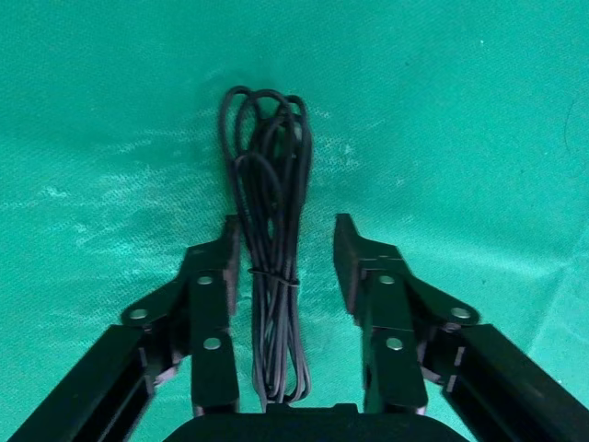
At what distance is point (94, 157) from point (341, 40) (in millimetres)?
89

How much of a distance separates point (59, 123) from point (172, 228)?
0.161 ft

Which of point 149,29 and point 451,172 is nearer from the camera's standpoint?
point 149,29

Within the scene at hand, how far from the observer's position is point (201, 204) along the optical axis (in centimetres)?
14.2

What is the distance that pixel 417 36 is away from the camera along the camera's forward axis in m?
0.139

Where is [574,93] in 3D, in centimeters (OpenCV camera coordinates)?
(10.9, -5.0, 16.4)

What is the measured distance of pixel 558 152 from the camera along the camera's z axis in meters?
0.171

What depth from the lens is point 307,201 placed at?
5.92 inches

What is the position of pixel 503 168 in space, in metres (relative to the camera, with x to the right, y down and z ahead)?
(0.083, -0.021, 0.166)

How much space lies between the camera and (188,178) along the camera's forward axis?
0.450ft

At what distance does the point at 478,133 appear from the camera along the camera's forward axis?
15.8 cm

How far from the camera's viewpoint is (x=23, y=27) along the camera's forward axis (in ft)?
0.346

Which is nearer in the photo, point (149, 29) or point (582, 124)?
point (149, 29)

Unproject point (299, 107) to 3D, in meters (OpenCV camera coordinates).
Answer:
(0.001, -0.038, 0.135)

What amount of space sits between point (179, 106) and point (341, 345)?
0.407 feet

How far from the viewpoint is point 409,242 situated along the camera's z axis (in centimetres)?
16.6

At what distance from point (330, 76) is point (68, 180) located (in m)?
0.093

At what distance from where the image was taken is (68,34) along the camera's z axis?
110 mm

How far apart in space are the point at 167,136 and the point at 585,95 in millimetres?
161

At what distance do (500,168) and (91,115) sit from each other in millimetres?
152
